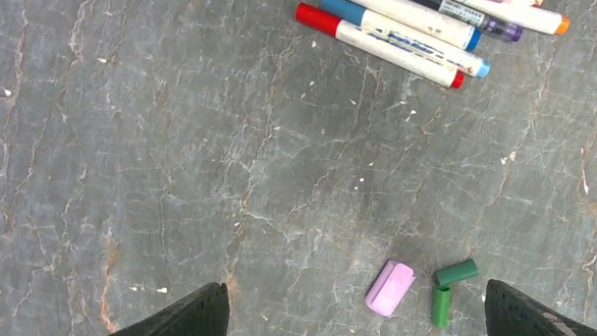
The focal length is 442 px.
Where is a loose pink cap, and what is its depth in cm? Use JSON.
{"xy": [391, 287], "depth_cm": 32.7}
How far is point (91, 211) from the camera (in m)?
0.343
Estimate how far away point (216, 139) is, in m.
0.326
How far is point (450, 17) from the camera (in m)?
0.289
